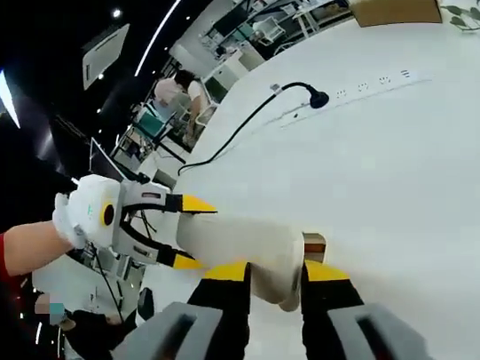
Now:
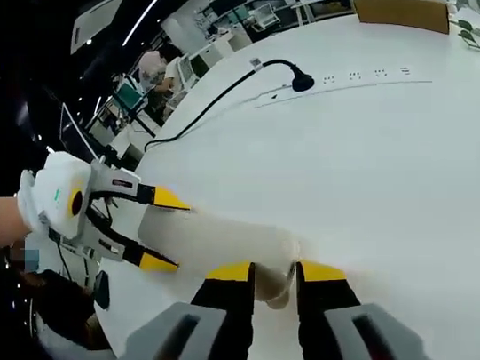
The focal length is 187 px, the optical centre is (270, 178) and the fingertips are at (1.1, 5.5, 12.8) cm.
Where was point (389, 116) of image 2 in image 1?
[396, 121]
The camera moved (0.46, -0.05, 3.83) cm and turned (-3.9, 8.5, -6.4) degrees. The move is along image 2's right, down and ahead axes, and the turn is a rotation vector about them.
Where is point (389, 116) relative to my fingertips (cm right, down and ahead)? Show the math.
Match in image 1: (396, 121)
Lens distortion: too large to triangulate
Estimated depth ≈ 16.8 cm
Right of the camera ≈ 13.2 cm
Down from the camera ≈ -6.9 cm
Offset = (right, down, depth) - fingertips = (13.2, -6.9, 16.8) - (1.1, 5.5, 12.8) = (12.1, -12.4, 4.0) cm
Between the fingers? no
